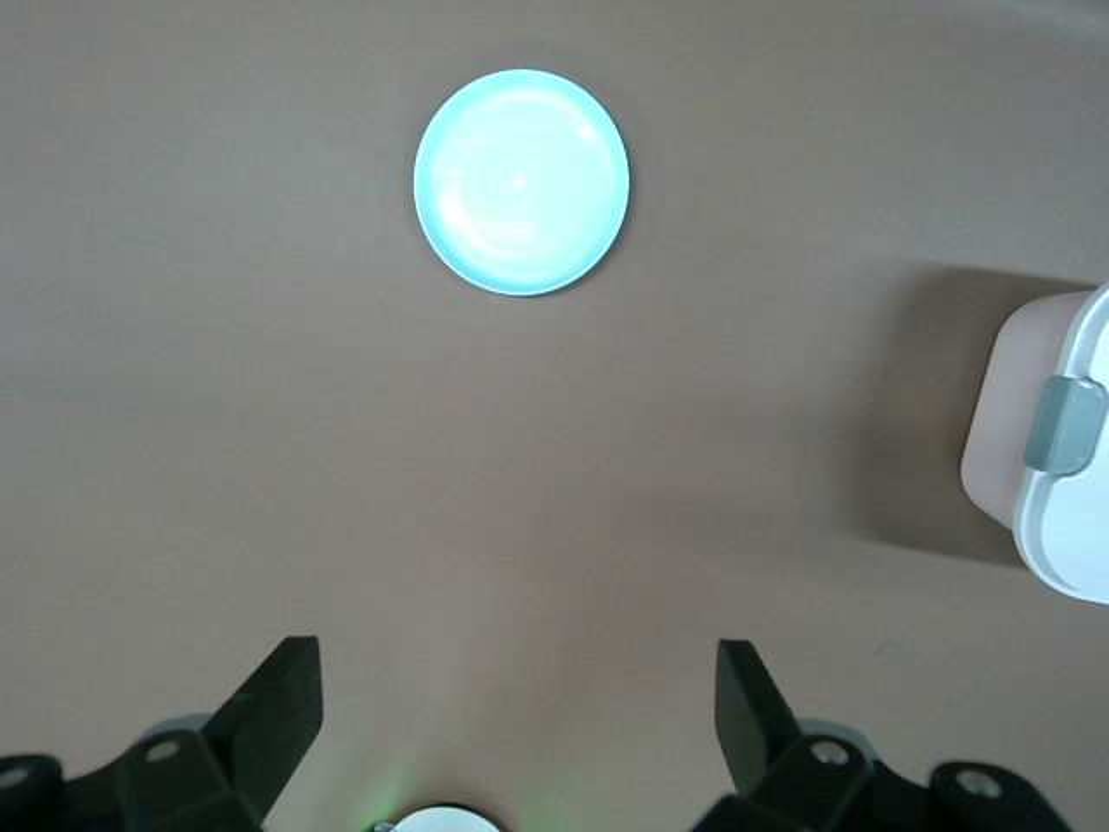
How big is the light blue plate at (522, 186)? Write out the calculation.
Real span ≈ 18.7 cm
Edge pixels: (521, 70), (521, 295)
Span in the image = 295 - 70 = 225 px
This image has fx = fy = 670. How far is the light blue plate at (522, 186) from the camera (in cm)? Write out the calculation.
Distance = focal length × real span / span in the image = 670 × 18.7 / 225 = 55.7 cm
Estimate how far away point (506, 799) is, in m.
0.700
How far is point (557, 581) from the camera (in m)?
0.652
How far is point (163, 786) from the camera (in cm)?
9.6
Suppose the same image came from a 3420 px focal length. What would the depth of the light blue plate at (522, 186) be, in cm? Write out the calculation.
Distance = focal length × real span / span in the image = 3420 × 18.7 / 225 = 284.2 cm
